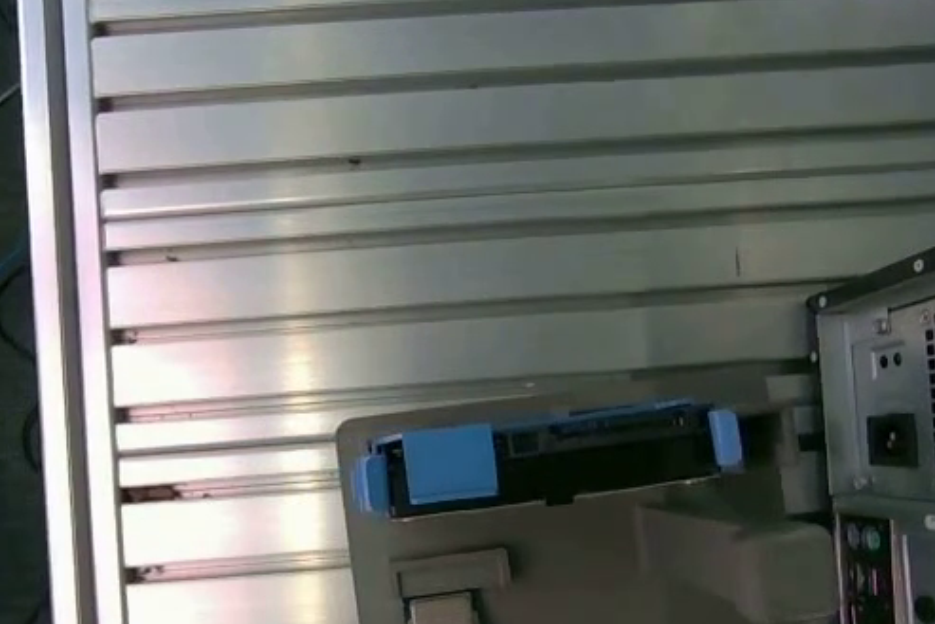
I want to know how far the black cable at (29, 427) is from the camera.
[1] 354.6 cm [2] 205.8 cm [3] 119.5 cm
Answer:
3
